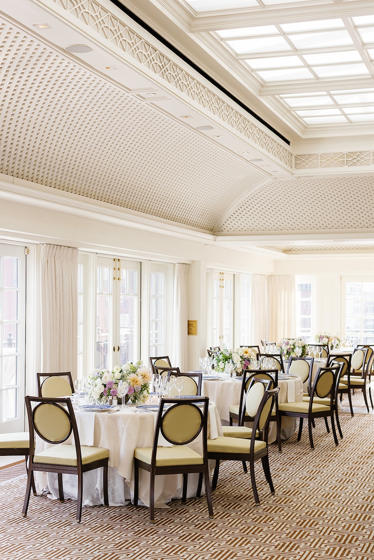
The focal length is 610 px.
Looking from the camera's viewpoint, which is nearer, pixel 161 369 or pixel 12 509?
pixel 12 509

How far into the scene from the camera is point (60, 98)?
581cm

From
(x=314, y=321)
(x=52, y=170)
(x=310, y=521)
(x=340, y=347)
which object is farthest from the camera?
(x=314, y=321)

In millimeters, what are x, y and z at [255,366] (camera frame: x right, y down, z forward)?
(927, 1164, 8195)

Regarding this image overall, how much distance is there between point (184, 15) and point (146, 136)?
8.27ft

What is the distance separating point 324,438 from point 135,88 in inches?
211

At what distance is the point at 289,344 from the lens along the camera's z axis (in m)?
10.7

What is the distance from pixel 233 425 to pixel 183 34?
189 inches

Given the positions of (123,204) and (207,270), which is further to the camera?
(207,270)

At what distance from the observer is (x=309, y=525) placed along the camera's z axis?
16.1 feet

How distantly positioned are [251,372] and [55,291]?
8.66 ft

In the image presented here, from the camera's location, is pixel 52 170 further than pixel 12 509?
Yes

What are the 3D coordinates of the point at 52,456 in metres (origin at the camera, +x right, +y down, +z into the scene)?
(-1.11, 1.46, 5.00)

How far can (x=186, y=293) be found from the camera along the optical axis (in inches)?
449

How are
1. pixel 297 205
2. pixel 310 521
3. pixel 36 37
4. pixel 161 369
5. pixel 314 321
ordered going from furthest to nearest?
1. pixel 314 321
2. pixel 297 205
3. pixel 161 369
4. pixel 310 521
5. pixel 36 37

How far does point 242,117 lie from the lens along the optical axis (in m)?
7.01

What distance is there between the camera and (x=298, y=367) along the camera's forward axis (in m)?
9.20

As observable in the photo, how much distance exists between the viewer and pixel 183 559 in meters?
4.21

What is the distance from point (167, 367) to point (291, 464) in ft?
6.49

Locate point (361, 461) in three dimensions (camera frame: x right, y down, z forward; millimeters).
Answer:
(2017, 2099, 7000)

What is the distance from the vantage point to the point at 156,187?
29.7 feet

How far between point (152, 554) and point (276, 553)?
35.1 inches

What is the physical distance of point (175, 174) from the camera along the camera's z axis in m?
9.03
